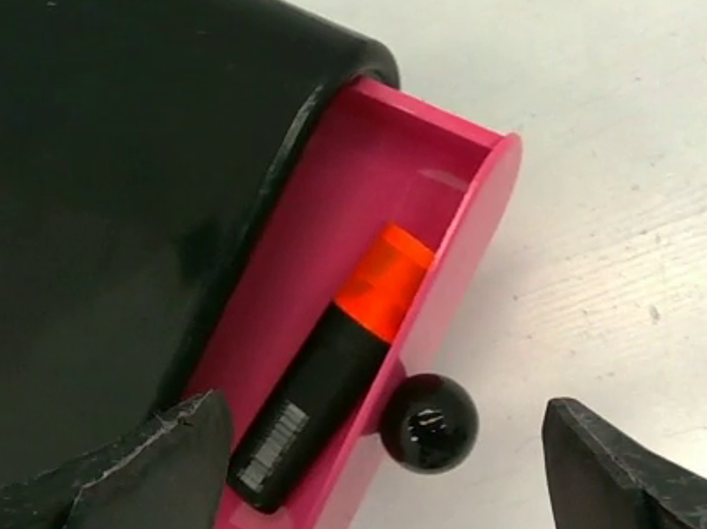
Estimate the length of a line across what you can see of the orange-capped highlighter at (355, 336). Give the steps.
True size ≈ 10.0 cm
Opposite edges: (246, 500), (419, 241)
Apparent size = √((419 − 246)² + (500 − 241)²) = 311 px
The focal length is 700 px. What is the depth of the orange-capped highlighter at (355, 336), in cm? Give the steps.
Depth = focal length × true size ÷ apparent size = 700 × 10.0 ÷ 311 = 22.5 cm
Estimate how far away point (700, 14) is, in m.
0.34
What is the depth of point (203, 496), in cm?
13.6
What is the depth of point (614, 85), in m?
0.35
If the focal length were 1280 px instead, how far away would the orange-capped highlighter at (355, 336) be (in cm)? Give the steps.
Depth = focal length × true size ÷ apparent size = 1280 × 10.0 ÷ 311 = 41.2 cm
